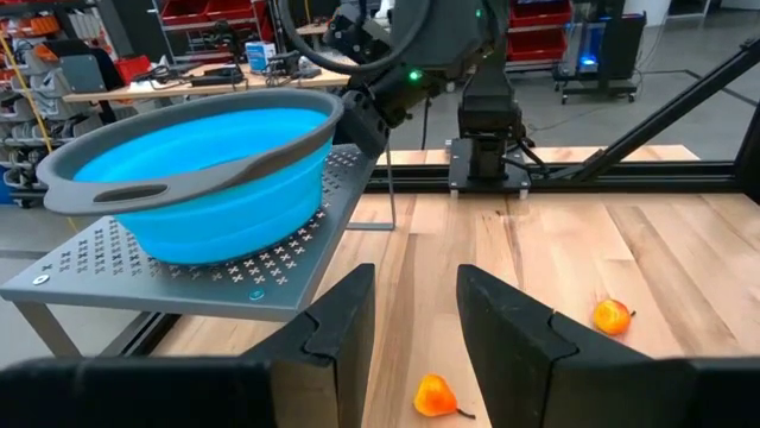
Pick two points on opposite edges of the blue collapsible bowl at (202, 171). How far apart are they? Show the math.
Physical size ≈ 14.6 cm
Opposite edges: (73, 214), (329, 150)
Size in the image = √((329 - 73)² + (214 - 150)²) = 264 px
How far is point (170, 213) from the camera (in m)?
0.209
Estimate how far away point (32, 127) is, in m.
2.402
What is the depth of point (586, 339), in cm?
6.3
